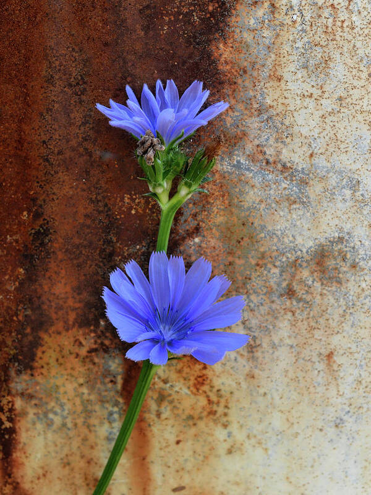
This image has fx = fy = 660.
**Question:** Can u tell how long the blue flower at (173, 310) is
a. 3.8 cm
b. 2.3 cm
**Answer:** a

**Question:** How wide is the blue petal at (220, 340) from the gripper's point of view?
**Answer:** 0.4 cm

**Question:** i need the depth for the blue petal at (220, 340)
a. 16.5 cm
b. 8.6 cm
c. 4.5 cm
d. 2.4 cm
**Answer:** a

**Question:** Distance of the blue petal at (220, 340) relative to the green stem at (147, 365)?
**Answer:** 1.9 cm

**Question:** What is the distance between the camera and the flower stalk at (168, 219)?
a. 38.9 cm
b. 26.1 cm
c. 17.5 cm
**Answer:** c

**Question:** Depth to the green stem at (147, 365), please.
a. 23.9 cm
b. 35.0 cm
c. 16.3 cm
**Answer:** c

